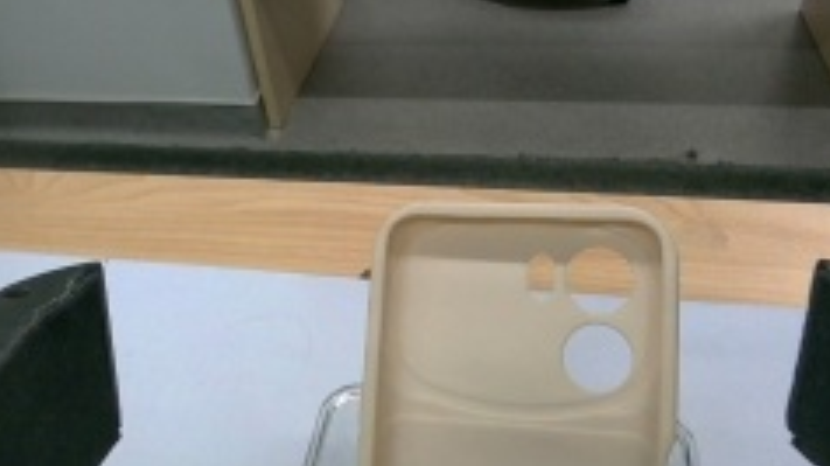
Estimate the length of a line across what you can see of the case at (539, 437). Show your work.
Actual span ≈ 8.0 cm
Opposite edges: (364, 433), (675, 441)
Span in pixels = √((675 - 364)² + (441 - 433)²) = 311 px
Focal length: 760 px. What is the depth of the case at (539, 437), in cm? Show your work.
Distance from the camera = focal length × actual span / span in pixels = 760 × 8.0 / 311 = 19.5 cm
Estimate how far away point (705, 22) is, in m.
1.79
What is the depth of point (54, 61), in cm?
158.7
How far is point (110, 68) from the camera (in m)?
1.57
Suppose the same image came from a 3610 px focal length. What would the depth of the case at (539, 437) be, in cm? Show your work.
Distance from the camera = focal length × actual span / span in pixels = 3610 × 8.0 / 311 = 92.9 cm
